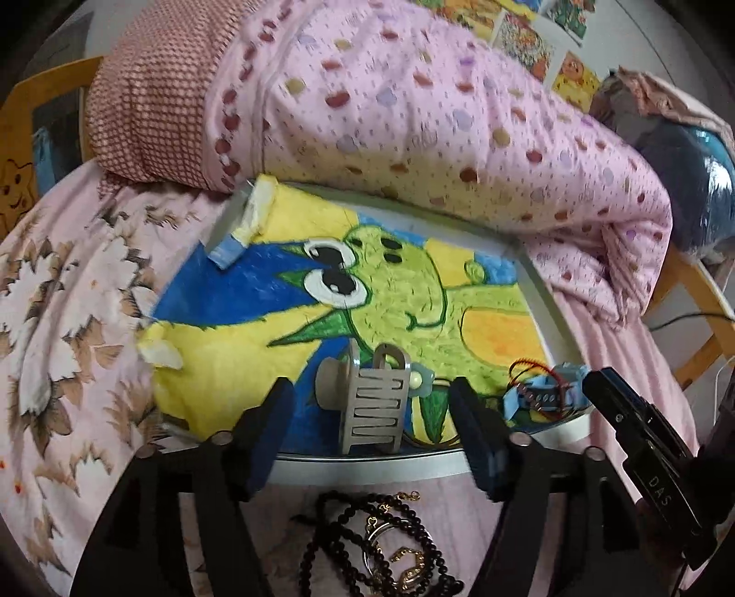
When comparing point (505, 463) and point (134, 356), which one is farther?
point (134, 356)

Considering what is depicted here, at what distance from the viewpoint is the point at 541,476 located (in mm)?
54

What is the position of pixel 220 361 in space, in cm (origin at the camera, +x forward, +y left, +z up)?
(16.2, 9.5, -3.3)

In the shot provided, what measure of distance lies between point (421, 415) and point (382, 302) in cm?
10.2

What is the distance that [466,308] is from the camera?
0.270 meters

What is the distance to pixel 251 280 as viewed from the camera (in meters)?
0.212

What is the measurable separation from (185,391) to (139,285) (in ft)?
0.403

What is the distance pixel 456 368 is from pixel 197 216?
29.5cm

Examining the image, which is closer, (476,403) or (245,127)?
(476,403)

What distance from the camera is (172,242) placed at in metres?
0.217

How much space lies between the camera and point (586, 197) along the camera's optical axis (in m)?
0.224

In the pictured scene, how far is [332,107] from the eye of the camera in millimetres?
189

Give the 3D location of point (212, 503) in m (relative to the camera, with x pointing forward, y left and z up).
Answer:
(0.048, 0.037, -0.046)

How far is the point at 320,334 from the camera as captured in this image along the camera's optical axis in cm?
20.3

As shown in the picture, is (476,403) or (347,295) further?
(347,295)

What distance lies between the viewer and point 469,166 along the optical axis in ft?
0.730

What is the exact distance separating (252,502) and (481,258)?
0.343m

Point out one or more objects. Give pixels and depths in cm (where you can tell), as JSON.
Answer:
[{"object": "rolled pink spotted quilt", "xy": [413, 114], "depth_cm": 19.4}, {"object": "red string bracelet", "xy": [562, 392]}, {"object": "white tray", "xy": [539, 294], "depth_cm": 29.8}]
